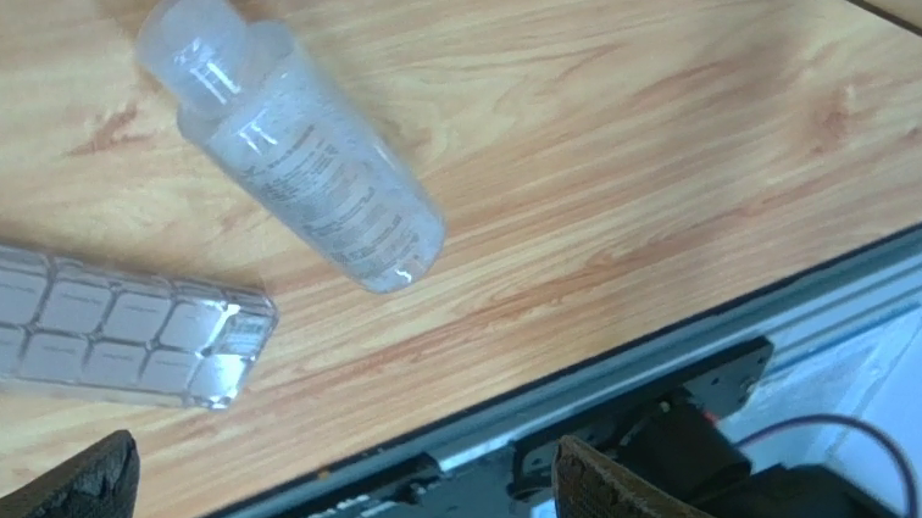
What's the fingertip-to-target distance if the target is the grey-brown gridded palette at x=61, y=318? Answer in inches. 5.5in in a straight line.
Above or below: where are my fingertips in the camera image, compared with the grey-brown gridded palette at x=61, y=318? In the camera image, the fingertips are below the grey-brown gridded palette at x=61, y=318.
